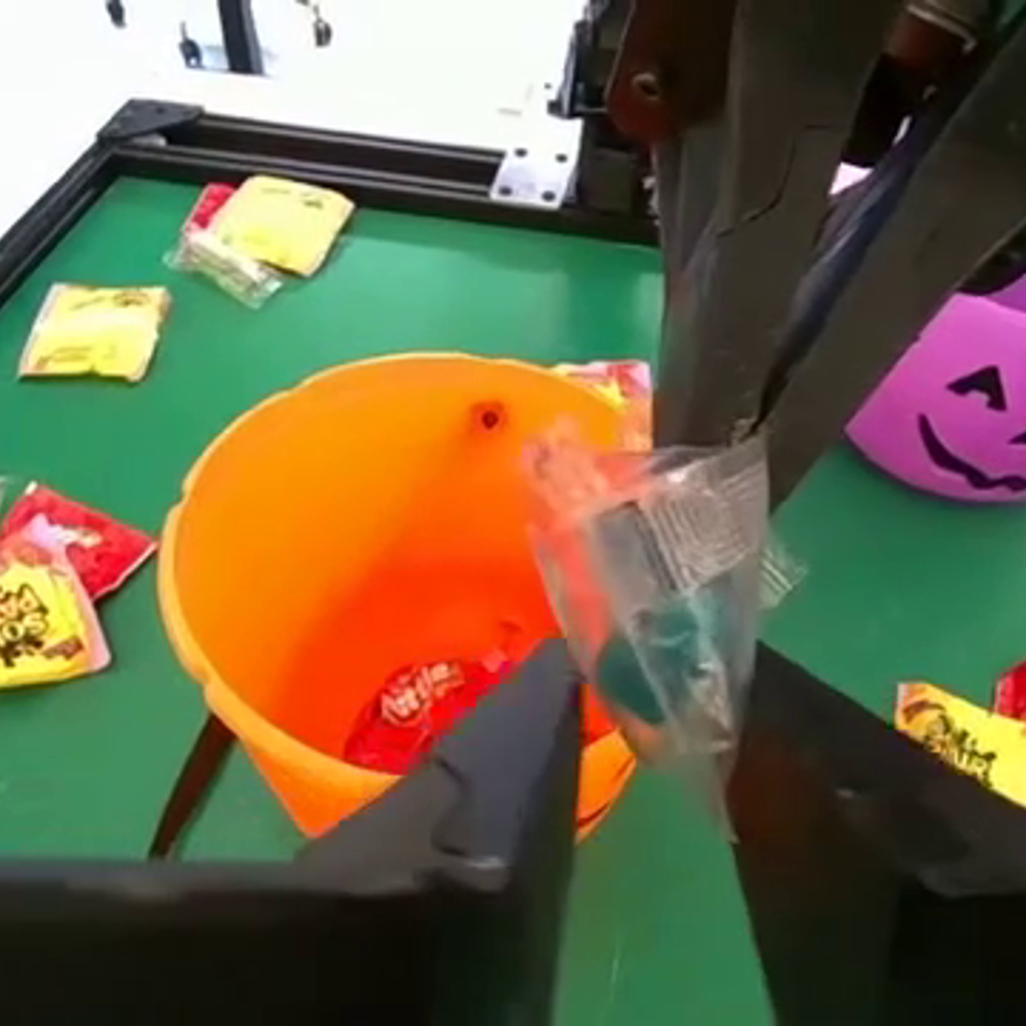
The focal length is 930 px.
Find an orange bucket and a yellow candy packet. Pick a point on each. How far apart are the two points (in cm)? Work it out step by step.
Orange bucket: pixel (346, 560), depth: about 38.5 cm
Yellow candy packet: pixel (95, 337), depth: about 54.0 cm
Offset across the image: about 21.8 cm
Depth offset = 54.0 - 38.5 = 15.5 cm
Straight-line distance = sqrt(offset across the image^2 + depth offset^2) = sqrt(21.8^2 + 15.5^2) = 26.7 cm
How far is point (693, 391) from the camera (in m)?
0.117
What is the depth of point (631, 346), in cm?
56.9
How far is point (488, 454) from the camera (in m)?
0.374
